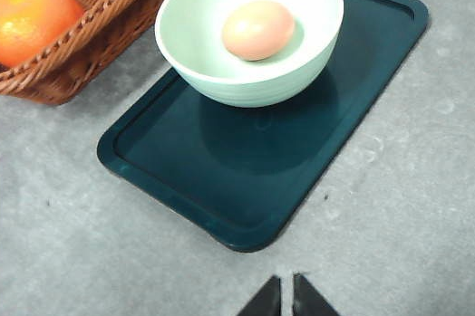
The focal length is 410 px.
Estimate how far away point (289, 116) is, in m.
0.318
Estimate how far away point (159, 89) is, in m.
0.344
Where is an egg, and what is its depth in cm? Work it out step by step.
Pixel: (257, 30)
Edges: (224, 46), (291, 13)
Apparent span = √((291 − 224)² + (46 − 13)²) = 75 px
Actual span ≈ 5.7 cm
Depth = focal length × actual span ÷ apparent span = 410 × 5.7 ÷ 75 = 31.2 cm
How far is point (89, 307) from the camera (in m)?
0.265
